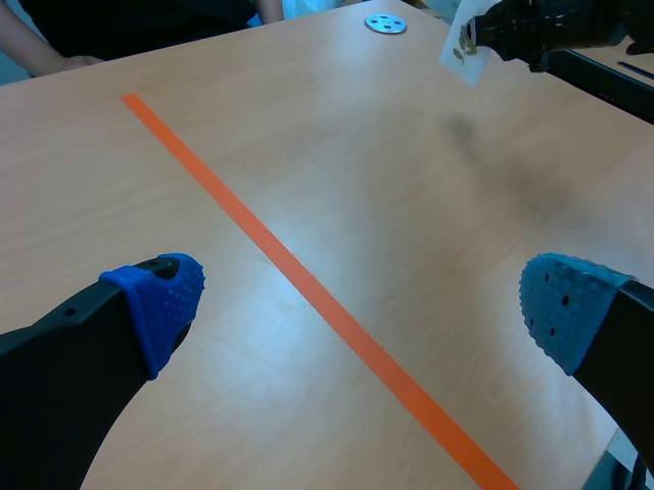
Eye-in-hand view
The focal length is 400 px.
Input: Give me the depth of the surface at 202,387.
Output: The camera is 28.4 centimeters from the surface at 202,387.
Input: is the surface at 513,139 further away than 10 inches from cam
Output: Yes.
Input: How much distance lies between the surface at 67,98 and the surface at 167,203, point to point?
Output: The distance is about 22.7 centimeters.
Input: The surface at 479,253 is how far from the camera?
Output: Roughly 39.1 centimeters.
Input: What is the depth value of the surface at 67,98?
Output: The depth is 47.6 centimeters.
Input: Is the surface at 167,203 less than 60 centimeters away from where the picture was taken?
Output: Yes.
